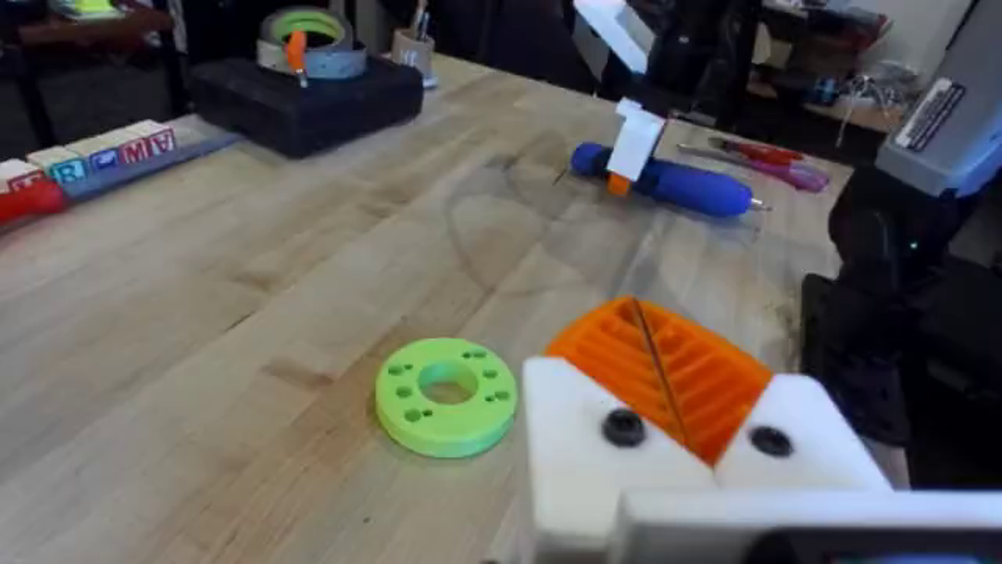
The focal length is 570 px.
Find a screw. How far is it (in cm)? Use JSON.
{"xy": [623, 425], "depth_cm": 11.3}
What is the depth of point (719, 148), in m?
0.825
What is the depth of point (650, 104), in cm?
54.9
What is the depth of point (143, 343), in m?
0.375
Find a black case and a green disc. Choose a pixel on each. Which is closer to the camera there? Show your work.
Black case: pixel (298, 119), depth: about 59.0 cm
Green disc: pixel (446, 392), depth: about 37.4 cm
Comparison: 37.4 < 59.0
Closer: green disc
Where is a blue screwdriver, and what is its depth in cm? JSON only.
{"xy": [700, 190], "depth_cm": 62.8}
